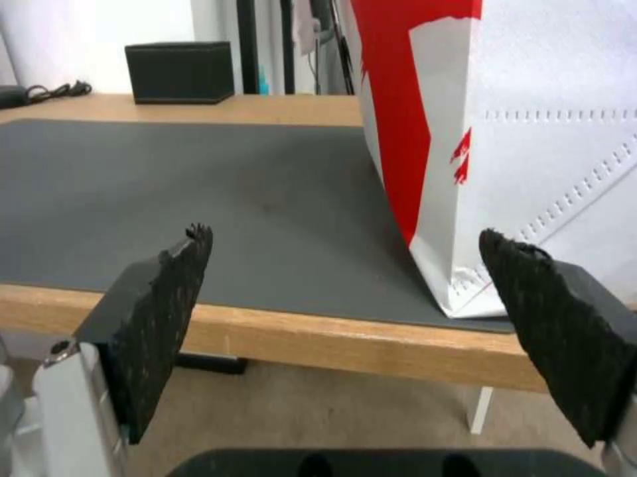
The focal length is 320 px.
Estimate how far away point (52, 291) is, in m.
0.25
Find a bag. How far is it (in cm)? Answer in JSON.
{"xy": [498, 103], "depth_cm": 18.0}
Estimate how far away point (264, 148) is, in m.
0.49
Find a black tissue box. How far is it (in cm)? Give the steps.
Pixel: (173, 73)
Edge pixels: (130, 75), (232, 72)
Apparent size = √((232 - 130)² + (75 - 72)²) = 102 px
Real size ≈ 22.9 cm
Distance from the camera = focal length × real size / apparent size = 320 × 22.9 / 102 = 71.8 cm
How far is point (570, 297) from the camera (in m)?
0.08
